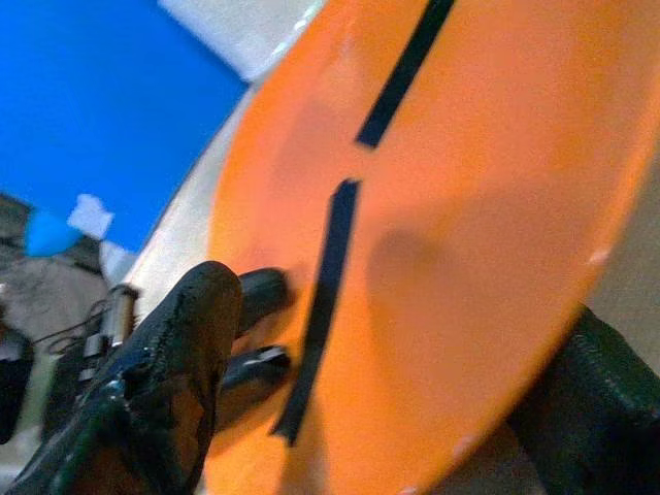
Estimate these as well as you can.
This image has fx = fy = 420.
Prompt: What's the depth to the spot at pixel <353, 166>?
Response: Close to 14.7 cm.

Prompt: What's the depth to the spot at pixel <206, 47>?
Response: Close to 36.5 cm.

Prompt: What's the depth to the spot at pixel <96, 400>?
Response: Close to 5.8 cm.

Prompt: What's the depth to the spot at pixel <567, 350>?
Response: Close to 6.7 cm.

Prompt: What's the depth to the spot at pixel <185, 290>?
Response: Close to 7.9 cm.

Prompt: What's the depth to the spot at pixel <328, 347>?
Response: Close to 12.2 cm.

